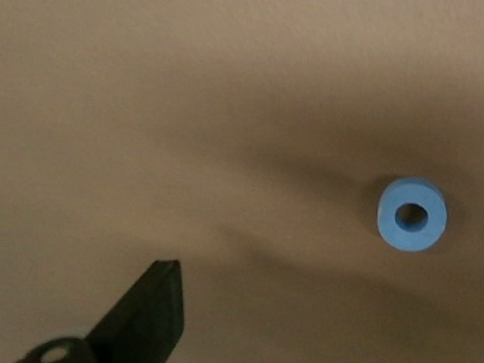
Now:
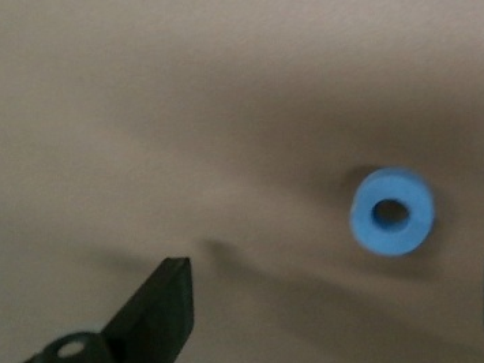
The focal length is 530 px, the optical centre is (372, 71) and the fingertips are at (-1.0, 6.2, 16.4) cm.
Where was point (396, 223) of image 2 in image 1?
[416, 224]
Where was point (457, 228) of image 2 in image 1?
[467, 227]
